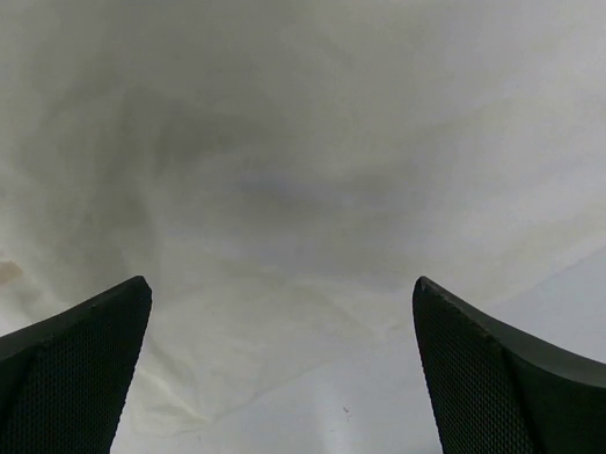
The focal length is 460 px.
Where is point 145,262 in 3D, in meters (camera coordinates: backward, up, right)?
(-0.167, -0.013, -0.058)

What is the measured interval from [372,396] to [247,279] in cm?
12.3

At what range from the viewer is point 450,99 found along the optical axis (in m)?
0.155

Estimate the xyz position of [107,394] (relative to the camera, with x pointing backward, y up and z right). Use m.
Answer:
(-0.115, -0.043, -0.050)

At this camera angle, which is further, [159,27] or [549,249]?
[549,249]

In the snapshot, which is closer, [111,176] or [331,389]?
[111,176]

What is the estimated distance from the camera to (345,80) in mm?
143

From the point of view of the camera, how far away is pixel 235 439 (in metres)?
0.251

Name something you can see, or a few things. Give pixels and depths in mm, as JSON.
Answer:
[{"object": "wrinkled cloth", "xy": [297, 124], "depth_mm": 148}]

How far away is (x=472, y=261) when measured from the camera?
0.687 ft

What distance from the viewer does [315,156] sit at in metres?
0.157

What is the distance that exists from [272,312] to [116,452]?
12.1cm

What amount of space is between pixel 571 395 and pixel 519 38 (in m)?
0.124

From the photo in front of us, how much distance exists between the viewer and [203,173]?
0.151 metres

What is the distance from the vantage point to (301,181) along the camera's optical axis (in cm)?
16.1

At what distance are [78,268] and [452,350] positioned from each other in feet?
0.425

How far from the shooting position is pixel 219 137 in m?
0.145

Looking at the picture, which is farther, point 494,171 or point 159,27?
point 494,171
